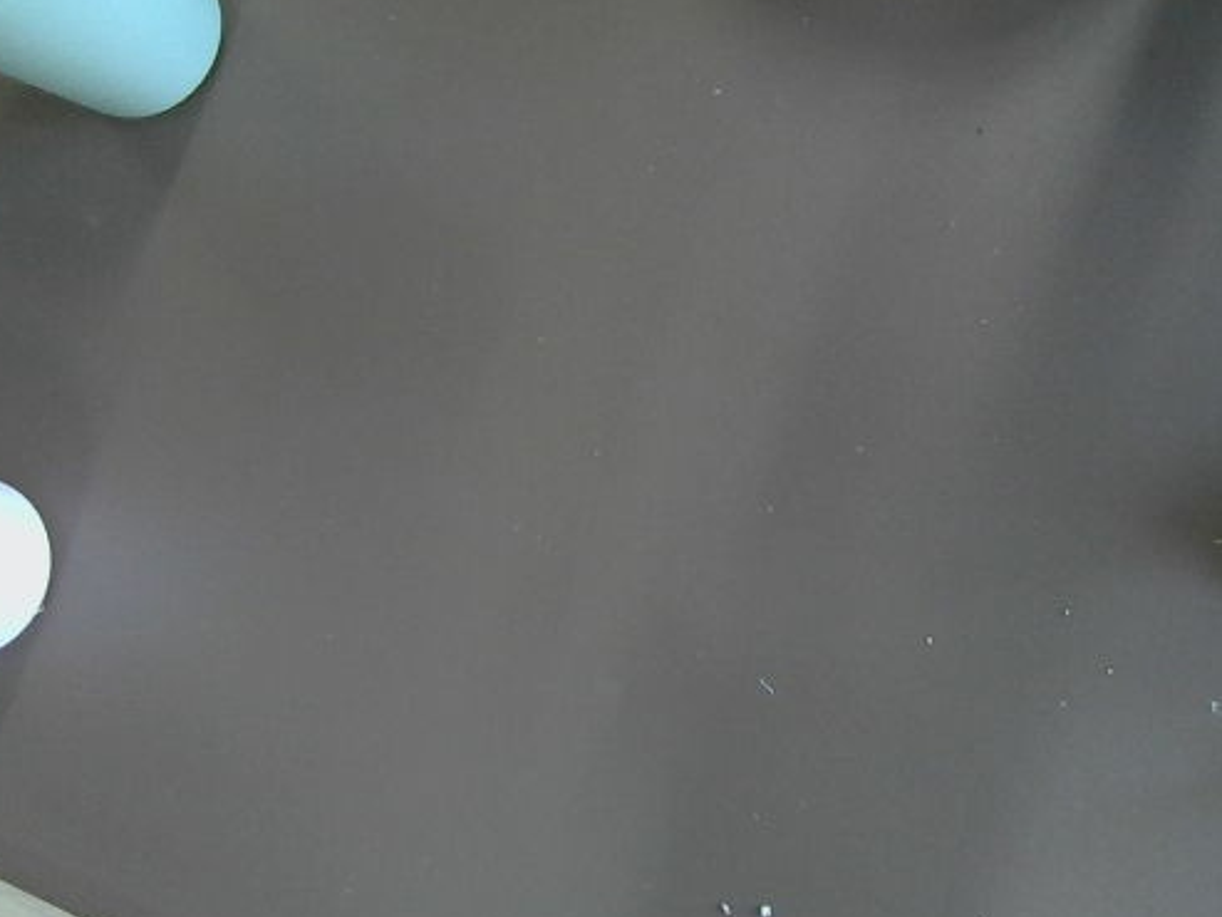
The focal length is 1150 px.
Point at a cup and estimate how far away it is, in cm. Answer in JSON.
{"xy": [3, 531], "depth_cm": 34.4}
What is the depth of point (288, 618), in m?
0.35
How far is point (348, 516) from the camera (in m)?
0.35
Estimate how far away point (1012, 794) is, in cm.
30.7
